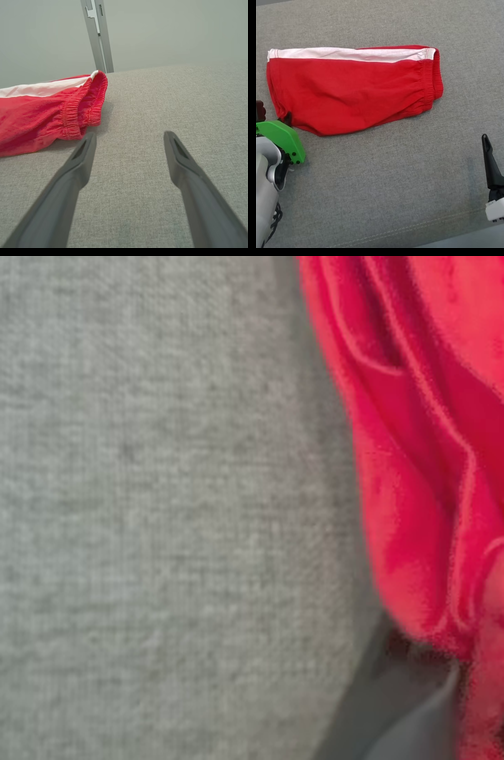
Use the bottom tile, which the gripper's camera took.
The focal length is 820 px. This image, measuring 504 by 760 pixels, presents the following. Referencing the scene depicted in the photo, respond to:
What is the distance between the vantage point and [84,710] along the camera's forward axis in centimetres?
8.8

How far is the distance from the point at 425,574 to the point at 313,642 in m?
0.015

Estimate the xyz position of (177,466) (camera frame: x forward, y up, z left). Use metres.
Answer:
(0.097, 0.005, 0.008)

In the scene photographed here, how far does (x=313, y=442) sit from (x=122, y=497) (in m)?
0.022

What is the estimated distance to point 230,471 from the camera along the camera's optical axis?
9.6cm

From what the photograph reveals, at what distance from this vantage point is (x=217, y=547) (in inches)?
3.67

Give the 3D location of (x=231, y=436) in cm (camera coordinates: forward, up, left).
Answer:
(9.8, 0.8, 0.2)

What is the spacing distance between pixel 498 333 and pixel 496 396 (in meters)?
0.014

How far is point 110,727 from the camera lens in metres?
0.087

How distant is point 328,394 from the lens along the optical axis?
99mm

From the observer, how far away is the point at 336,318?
3.75 inches

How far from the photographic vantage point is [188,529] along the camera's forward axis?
0.309ft

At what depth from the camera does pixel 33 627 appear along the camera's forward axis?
9.1 centimetres

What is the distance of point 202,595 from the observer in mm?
91

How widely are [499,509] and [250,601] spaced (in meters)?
0.029

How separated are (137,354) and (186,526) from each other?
0.023 m

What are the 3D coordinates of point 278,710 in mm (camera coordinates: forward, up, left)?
(87, -21, -3)

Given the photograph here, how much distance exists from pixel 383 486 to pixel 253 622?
2.0 cm
